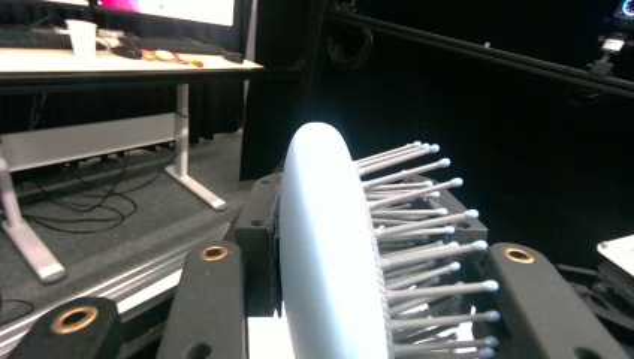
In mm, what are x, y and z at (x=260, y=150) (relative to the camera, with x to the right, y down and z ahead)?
(-286, -149, 1651)

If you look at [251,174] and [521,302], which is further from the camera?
[251,174]

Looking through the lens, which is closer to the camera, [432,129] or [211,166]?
[432,129]

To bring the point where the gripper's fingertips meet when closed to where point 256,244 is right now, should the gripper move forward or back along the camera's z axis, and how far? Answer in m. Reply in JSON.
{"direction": "back", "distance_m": 0.031}

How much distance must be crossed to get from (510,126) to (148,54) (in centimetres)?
126.7

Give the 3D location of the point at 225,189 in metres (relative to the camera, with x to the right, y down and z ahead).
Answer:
(-0.517, 0.053, 1.823)

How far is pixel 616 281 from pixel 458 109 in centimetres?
96.8

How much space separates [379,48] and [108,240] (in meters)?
1.363

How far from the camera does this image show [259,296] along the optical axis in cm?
8.2

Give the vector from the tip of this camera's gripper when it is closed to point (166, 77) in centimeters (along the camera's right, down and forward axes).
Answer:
(-46.8, -32.0, 87.0)

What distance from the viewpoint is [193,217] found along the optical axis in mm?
1578

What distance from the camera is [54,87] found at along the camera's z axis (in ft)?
2.517

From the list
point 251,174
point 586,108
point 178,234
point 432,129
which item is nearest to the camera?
point 586,108

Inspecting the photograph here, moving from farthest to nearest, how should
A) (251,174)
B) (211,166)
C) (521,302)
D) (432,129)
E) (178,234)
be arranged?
(211,166), (251,174), (178,234), (432,129), (521,302)

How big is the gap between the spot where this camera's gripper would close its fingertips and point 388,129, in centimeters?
128.1

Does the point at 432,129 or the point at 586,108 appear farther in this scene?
the point at 432,129

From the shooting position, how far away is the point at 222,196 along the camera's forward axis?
5.777 feet

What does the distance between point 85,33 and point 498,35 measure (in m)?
1.293

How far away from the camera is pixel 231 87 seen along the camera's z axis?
7.211 ft

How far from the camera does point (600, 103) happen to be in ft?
3.105

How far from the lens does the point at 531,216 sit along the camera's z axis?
1125 millimetres

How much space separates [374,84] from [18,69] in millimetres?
1101

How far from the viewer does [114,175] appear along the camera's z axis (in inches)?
68.00

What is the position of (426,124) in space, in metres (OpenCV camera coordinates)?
(0.423, -0.211, 1.249)

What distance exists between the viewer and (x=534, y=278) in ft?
0.225

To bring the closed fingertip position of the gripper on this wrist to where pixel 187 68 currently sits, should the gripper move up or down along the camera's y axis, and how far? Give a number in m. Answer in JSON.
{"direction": "up", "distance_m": 0.377}

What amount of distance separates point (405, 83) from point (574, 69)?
51.9 cm
